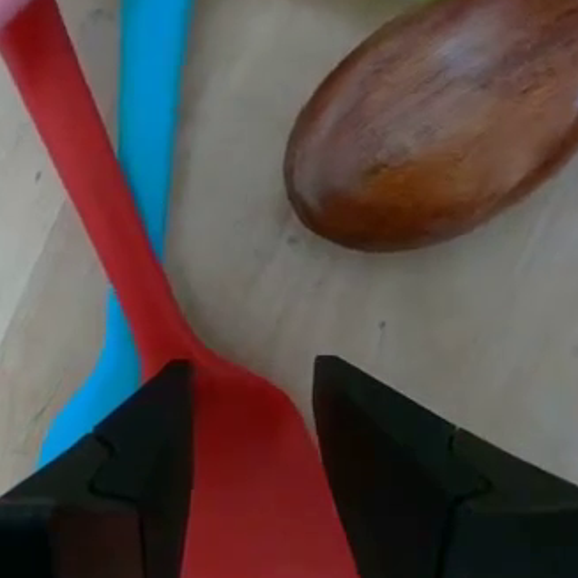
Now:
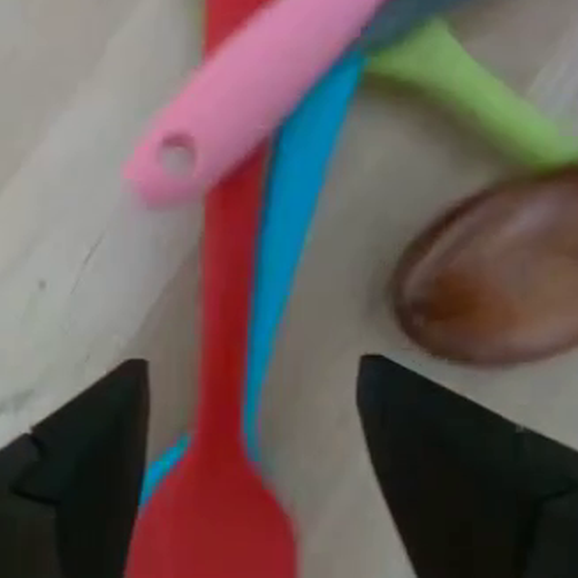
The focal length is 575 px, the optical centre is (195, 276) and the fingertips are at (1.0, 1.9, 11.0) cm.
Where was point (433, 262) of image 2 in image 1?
[331, 132]
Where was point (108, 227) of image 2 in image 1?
out of view
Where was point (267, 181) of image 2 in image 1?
[116, 76]
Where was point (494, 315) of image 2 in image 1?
[412, 183]
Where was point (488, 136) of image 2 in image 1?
out of view
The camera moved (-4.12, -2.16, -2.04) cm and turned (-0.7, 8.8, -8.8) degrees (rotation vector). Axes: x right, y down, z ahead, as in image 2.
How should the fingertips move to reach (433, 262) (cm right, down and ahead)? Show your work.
In image 1: (331, 132)
Lens distortion: small
Corrected for the turn = (331, 132) rotated by (0.7, -8.8, 8.8) degrees = (261, 144)
Disparity in x = 261 - 433 = -172 px
Pixels from centre = 261 - 195 = 66 px
Depth = (focal length * move right - pixels from centre * move ahead) / disparity = (575 * (-4.12) - 66 * (-2.04)) / (-172) = (-2369 - (-134.64)) / (-172) = -2234.36 / (-172) = 13.0 cm
Right of the camera = (x - centre x) * depth / focal length = (433 - 195) * 13.0 / 575 = 5.4 cm
Down from the camera = (y - centre y) * depth / focal length = (262 - 276) * 13.0 / 575 = -0.3 cm
From the fingertips = (right, down, depth) - fingertips = (5.4, -0.3, 13.0) - (1.0, 1.9, 11.0) = (4.4, -2.2, 2.0) cm
Would the fingertips close on that exact spot? no
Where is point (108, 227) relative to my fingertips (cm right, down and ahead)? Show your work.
In image 1: out of view, so can't triangulate
Estimated depth ≈ 14.3 cm
Right of the camera = (x - centre x) * depth / focal length = (108 - 195) * 14.3 / 575 = -2.2 cm
Down from the camera = (y - centre y) * depth / focal length = (227 - 276) * 14.3 / 575 = -1.2 cm
From the fingertips = (right, down, depth) - fingertips = (-2.2, -1.2, 14.3) - (1.0, 1.9, 11.0) = (-3.2, -3.1, 3.3) cm
Would the fingertips close on that exact spot? no
